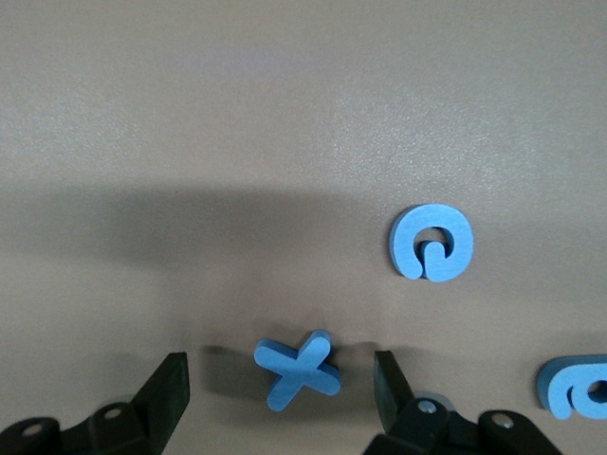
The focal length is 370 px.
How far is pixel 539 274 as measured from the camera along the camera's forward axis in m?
0.15

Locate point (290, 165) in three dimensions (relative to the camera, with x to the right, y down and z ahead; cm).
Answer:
(-0.6, -2.5, 14.5)

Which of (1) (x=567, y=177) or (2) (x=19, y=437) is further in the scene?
(1) (x=567, y=177)

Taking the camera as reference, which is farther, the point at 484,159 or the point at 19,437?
the point at 484,159

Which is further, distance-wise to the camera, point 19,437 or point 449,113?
point 449,113

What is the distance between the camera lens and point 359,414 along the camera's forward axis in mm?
156

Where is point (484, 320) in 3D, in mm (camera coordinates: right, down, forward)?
(74, 38, 150)

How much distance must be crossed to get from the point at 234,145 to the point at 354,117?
48mm

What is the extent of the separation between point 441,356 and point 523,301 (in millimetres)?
40

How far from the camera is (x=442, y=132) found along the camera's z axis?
0.14 meters

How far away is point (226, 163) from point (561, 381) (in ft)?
0.52

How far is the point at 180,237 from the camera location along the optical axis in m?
0.15

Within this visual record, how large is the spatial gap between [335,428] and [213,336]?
0.07m

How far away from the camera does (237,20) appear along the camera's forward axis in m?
0.14

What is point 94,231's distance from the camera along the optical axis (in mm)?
150

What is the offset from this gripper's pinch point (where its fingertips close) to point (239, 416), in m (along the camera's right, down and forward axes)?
(-0.018, 0.021, -0.006)

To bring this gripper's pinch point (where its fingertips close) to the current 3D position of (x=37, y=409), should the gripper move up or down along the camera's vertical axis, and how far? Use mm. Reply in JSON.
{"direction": "down", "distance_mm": 20}

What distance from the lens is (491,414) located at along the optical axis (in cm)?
10.2

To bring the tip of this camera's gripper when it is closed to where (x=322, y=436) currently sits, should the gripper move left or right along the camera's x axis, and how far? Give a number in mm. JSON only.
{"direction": "right", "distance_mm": 18}

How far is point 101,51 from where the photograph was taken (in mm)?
143

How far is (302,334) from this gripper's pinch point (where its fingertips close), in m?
0.02

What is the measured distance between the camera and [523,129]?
14.2cm

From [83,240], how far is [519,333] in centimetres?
18.4

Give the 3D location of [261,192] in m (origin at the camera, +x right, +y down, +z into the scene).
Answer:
(-0.018, -0.014, 0.147)

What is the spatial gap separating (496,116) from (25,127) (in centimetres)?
18.7
